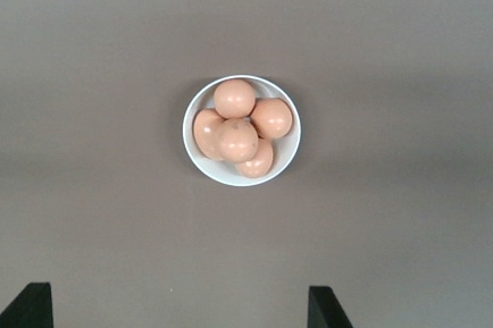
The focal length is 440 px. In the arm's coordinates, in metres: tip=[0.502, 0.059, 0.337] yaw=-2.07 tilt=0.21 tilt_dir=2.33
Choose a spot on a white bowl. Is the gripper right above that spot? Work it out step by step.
White bowl: at (224, 173)
Where the gripper would land: (218, 105)
Gap right in the picture ≈ 0.006 m
Gap up in the picture ≈ -0.078 m
Picture right, in the arm's axes = (cos(yaw), sin(yaw)) = (cos(-2.07), sin(-2.07)) = (-0.479, -0.878)
Picture up, in the arm's axes = (-sin(yaw), cos(yaw)) = (0.878, -0.479)
Move = gap right × picture right + gap up × picture up = 0.006 × (-0.479, -0.878) + (-0.078) × (0.878, -0.479) = (-0.071, 0.032) m
Goal = tip + move = (0.502, 0.059) + (-0.071, 0.032) = (0.431, 0.091) m
Length of the move = √((-0.071)² + 0.032²) = 0.078 m
Lined up (within 0.02 m)? 0.078 ≥ 0.02, so no
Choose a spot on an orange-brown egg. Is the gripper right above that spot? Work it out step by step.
Orange-brown egg: at (272, 117)
Where the gripper would land: (218, 105)
Gap right in the picture ≈ 0.053 m
Gap up in the picture ≈ -0.012 m
Picture right, in the arm's axes = (cos(yaw), sin(yaw)) = (cos(-2.07), sin(-2.07)) = (-0.479, -0.878)
Picture up, in the arm's axes = (-sin(yaw), cos(yaw)) = (0.878, -0.479)
Move = gap right × picture right + gap up × picture up = 0.053 × (-0.479, -0.878) + (-0.012) × (0.878, -0.479) = (-0.036, -0.041) m
Goal = tip + move = (0.502, 0.059) + (-0.036, -0.041) = (0.466, 0.018) m
Length of the move = √((-0.036)² + (-0.041)²) = 0.055 m
Lined up (within 0.02 m)? 0.055 ≥ 0.02, so no
